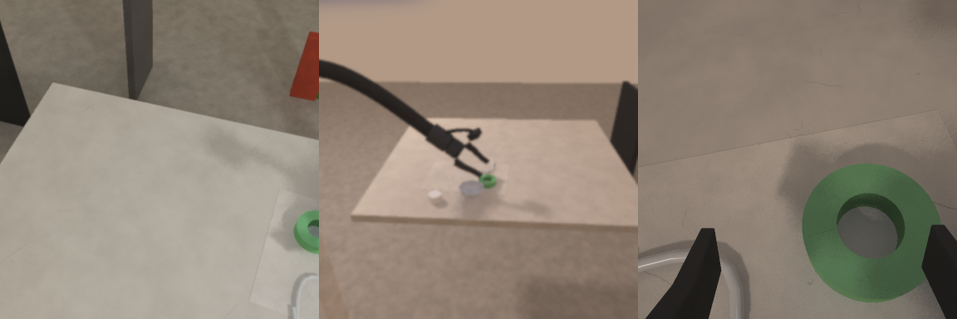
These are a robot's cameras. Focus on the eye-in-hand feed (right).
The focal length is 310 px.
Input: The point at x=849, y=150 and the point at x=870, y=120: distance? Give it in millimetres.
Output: Best guess: 27 millimetres.
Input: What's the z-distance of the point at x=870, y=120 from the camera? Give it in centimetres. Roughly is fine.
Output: The camera is 20 centimetres from the point at x=870, y=120.
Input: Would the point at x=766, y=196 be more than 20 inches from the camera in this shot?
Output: No
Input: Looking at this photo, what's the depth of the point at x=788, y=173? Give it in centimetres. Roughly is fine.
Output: 19 centimetres, roughly.
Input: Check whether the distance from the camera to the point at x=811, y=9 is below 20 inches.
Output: Yes
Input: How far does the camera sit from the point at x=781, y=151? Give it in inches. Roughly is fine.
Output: I'd say 8 inches.
